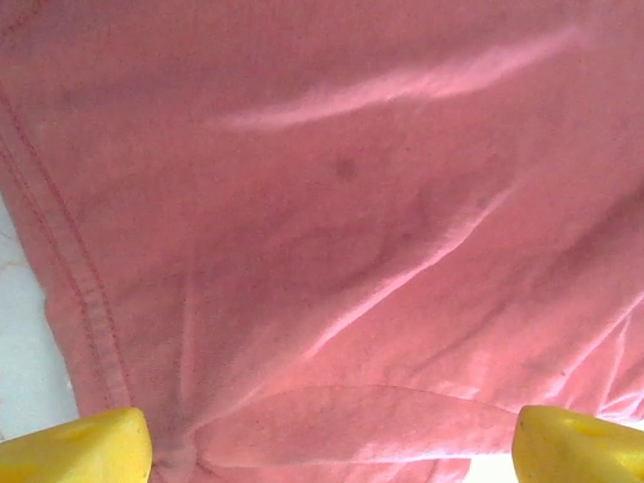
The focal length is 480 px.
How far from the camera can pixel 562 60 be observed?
19.2 cm

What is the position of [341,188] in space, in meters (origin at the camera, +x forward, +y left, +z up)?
(0.180, -0.007, 0.020)

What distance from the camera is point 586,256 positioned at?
8.72 inches

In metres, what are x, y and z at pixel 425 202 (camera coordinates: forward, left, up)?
(0.191, -0.041, 0.015)

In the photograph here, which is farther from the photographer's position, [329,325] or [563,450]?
[329,325]

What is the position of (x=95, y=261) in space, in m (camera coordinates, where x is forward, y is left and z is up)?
(0.162, 0.077, -0.007)

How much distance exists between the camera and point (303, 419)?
200 millimetres

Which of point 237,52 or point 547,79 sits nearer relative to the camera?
point 237,52

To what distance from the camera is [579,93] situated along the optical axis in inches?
7.81

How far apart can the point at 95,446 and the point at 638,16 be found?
0.789 feet

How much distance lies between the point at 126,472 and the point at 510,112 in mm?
179

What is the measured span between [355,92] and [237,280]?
0.262ft

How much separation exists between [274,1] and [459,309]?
5.55 inches

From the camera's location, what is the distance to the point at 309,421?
201mm

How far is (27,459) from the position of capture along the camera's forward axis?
71 millimetres

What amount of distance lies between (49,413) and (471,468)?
0.19 m

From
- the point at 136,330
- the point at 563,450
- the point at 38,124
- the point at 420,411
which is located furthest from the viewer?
the point at 420,411

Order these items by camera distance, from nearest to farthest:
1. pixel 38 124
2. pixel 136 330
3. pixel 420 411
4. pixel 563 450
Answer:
1. pixel 563 450
2. pixel 38 124
3. pixel 136 330
4. pixel 420 411

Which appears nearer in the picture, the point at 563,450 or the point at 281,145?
the point at 563,450

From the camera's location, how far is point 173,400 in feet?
0.60

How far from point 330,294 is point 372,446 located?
0.08m

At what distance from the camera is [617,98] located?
0.20 meters

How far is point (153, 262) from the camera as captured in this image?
6.60 inches
